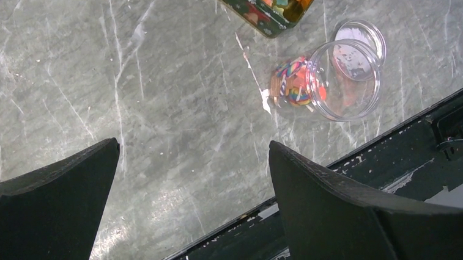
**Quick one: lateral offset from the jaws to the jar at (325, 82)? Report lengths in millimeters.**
My estimate is 144 millimeters to the right.

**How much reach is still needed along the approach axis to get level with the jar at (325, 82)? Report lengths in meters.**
That'd be 0.139 meters.

